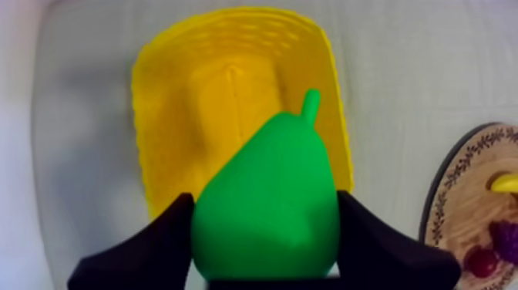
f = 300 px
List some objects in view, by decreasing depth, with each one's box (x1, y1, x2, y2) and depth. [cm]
round wooden plate: [420, 123, 518, 290], 37.7 cm
yellow plastic basket: [132, 8, 353, 218], 36.0 cm
yellow toy banana: [490, 174, 518, 194], 35.4 cm
red toy cherry: [465, 246, 499, 278], 35.3 cm

